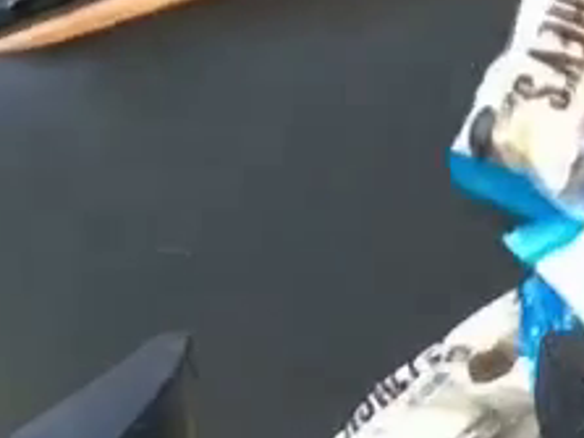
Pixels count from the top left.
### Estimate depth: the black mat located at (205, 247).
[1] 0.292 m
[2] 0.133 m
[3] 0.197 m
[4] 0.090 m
1

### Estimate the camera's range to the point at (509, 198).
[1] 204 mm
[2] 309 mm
1

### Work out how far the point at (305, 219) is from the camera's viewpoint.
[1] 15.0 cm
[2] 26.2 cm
2

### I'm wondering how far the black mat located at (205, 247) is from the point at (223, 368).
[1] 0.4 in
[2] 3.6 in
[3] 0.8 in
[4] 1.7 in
4

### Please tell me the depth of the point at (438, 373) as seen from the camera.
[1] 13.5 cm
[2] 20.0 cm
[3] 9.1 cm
2

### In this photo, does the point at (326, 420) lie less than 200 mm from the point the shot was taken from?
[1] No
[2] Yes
1

